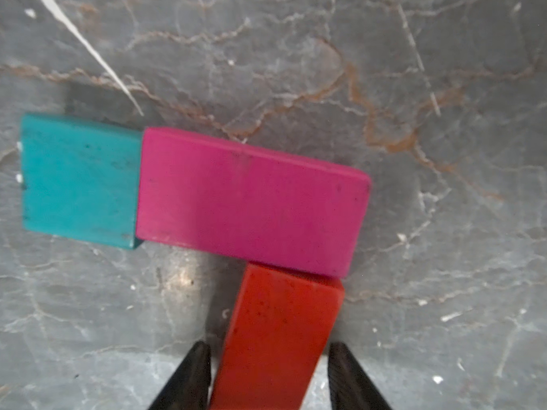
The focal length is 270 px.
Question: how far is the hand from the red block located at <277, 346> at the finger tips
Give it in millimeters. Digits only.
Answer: 17

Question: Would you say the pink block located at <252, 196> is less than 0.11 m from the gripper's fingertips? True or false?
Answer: True

